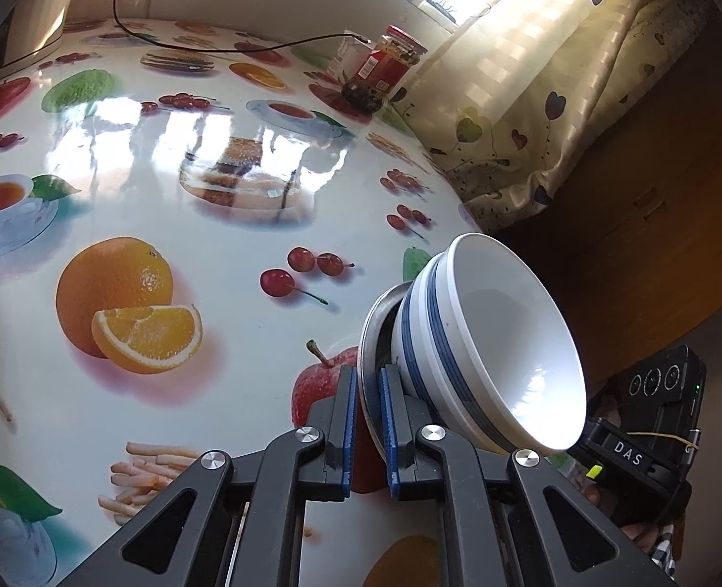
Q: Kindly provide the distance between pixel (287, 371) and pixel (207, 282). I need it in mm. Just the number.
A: 61
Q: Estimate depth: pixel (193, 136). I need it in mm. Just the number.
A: 182
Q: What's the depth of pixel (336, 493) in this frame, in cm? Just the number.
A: 6.5
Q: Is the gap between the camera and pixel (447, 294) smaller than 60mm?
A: No.
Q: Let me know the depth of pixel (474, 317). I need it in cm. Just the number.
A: 16.1
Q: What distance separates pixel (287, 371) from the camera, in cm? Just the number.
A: 14.4
